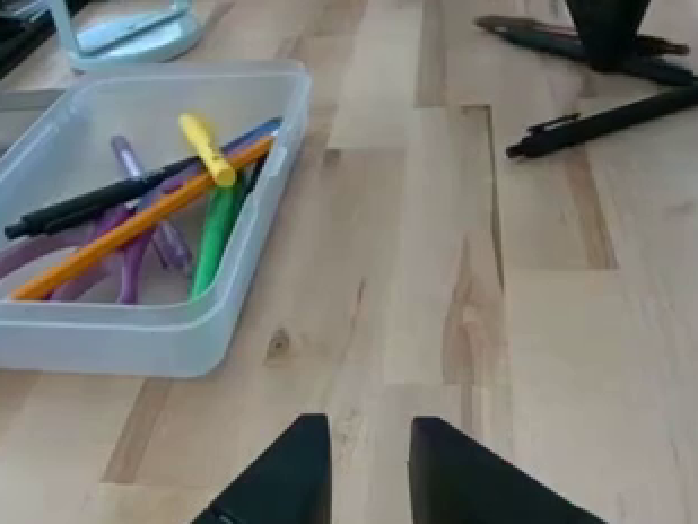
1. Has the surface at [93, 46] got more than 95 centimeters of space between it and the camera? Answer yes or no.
no
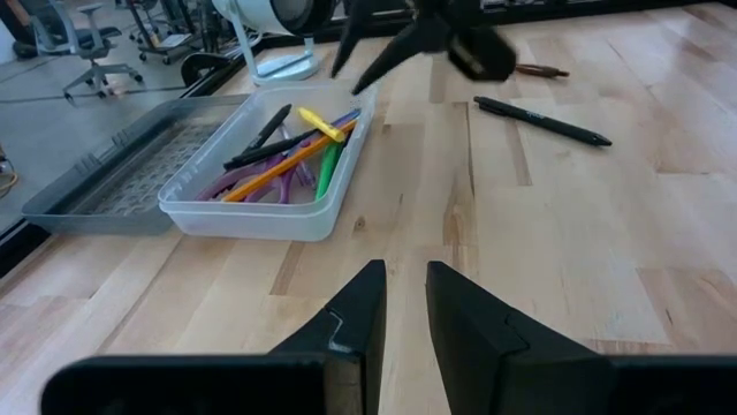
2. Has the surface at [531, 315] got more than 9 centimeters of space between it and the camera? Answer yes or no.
yes
